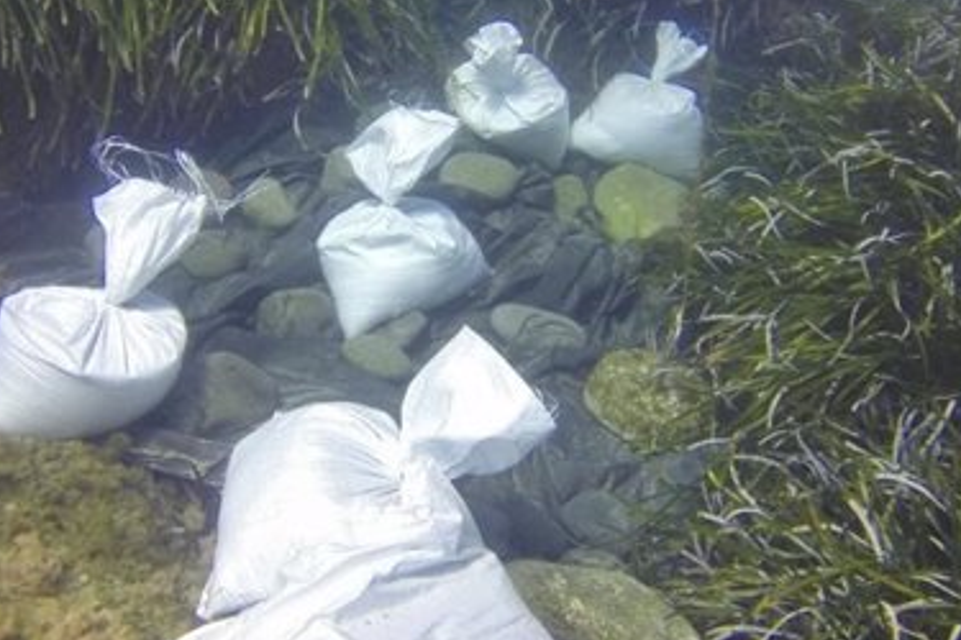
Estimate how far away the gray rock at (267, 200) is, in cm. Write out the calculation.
Opposite edges: (237, 208), (298, 208)
True size ≈ 29.2 cm
Apparent size = 298 - 237 = 61 px
Focal length ≈ 820 px
Distance = focal length * true size / apparent size = 820 * 29.2 / 61 = 392.5 cm
